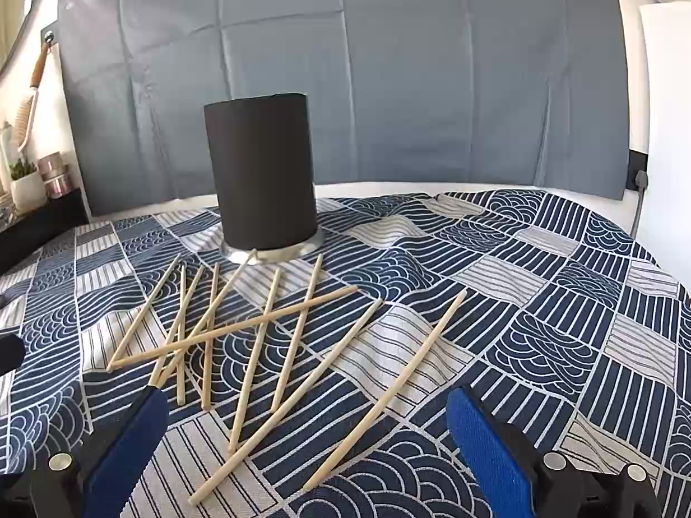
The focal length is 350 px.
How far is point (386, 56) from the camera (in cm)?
45.1
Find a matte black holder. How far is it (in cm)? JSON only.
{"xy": [264, 172], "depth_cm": 30.9}
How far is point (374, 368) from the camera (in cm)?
20.3
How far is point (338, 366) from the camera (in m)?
0.208
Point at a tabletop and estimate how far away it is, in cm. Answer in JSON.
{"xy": [556, 312], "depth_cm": 22.5}
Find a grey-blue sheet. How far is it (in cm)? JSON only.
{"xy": [416, 60], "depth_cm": 44.7}
